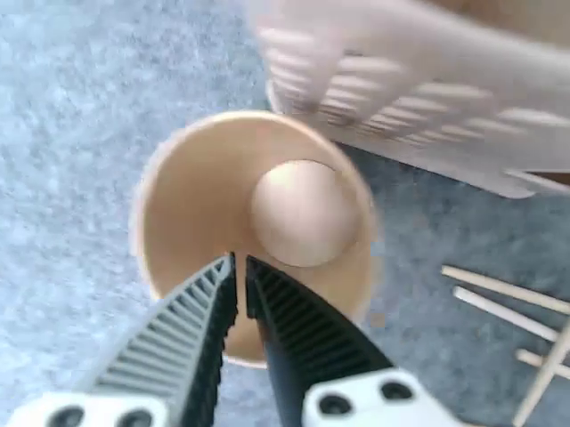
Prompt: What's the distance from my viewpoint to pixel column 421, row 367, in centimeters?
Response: Around 21.2 cm.

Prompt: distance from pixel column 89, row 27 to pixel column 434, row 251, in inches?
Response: I get 8.0 in.

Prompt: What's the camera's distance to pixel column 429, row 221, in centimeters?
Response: 19.9 cm.

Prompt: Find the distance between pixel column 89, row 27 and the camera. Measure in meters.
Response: Close to 0.199 m.

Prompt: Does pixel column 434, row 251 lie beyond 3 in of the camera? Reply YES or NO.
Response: YES

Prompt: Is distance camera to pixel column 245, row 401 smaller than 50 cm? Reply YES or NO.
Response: YES

